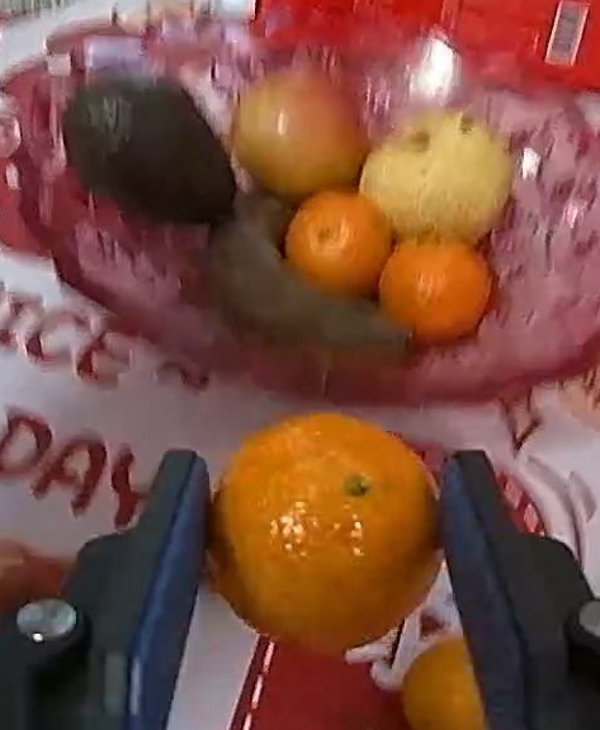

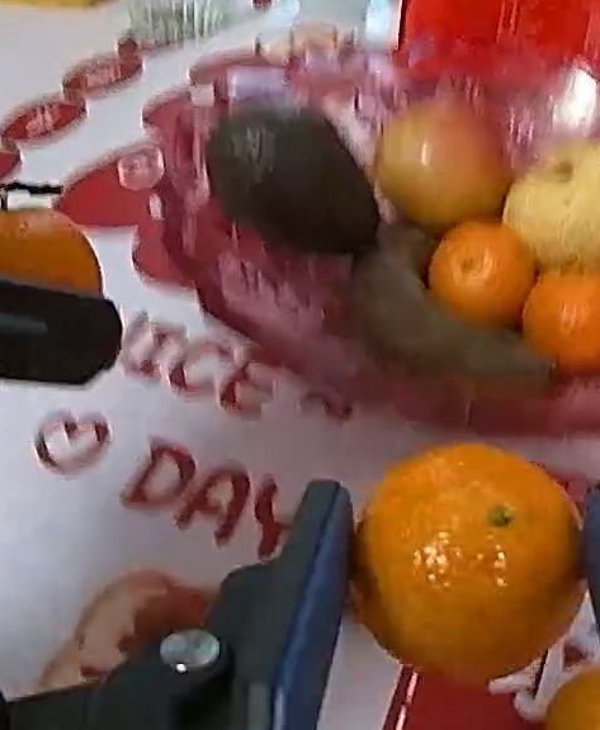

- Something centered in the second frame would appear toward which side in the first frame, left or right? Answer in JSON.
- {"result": "left"}
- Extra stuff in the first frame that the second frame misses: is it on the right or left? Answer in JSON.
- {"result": "right"}
